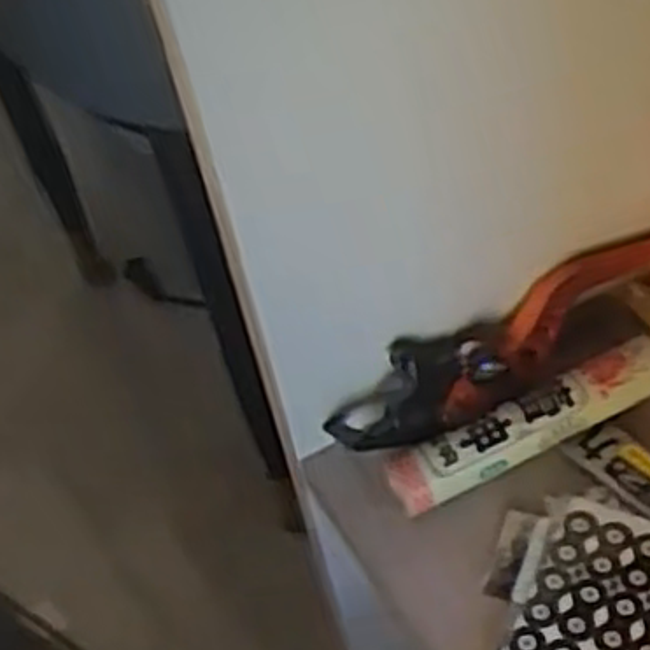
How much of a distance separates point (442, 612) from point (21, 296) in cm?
93.6

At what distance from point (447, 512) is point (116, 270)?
766 millimetres

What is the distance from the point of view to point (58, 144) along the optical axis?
1107mm

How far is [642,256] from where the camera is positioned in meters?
0.502

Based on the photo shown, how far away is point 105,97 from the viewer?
727mm

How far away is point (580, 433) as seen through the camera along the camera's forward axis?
46.6cm

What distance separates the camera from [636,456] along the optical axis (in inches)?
18.11

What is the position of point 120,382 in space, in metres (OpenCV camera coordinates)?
(-0.202, 0.061, 1.240)

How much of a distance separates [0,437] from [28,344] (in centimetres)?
12.5

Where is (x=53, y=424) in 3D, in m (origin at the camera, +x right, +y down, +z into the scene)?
(-0.282, 0.109, 1.306)

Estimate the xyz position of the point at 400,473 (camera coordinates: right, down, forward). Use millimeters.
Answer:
(29, 57, 456)

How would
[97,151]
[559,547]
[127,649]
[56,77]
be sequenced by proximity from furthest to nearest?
[97,151] → [127,649] → [56,77] → [559,547]

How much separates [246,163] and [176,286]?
596mm

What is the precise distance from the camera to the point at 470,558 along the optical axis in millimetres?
448

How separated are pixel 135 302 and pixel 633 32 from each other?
79.7cm

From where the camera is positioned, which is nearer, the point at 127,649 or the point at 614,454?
the point at 614,454

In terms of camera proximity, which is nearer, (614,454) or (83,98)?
(614,454)

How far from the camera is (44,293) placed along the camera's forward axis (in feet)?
4.122

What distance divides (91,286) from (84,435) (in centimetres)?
17.5

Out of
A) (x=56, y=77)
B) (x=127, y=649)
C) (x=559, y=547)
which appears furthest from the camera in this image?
(x=127, y=649)

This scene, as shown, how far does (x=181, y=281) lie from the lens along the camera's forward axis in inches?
44.51

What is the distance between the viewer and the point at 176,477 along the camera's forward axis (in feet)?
4.001

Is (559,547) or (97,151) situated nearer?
(559,547)
